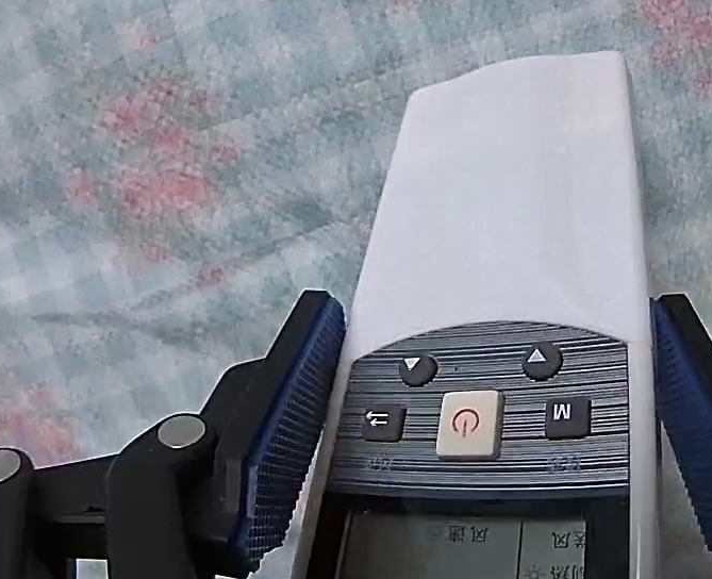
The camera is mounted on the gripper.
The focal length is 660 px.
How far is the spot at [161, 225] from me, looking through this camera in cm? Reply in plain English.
The picture puts the spot at [161, 225] at a depth of 18.2 cm.
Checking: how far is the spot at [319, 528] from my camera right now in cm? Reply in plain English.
From the lens, the spot at [319, 528] is about 9.6 cm away.
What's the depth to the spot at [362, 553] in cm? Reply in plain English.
The spot at [362, 553] has a depth from the camera of 9.0 cm.
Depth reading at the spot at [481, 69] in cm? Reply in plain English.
The camera is separated from the spot at [481, 69] by 15.8 cm.
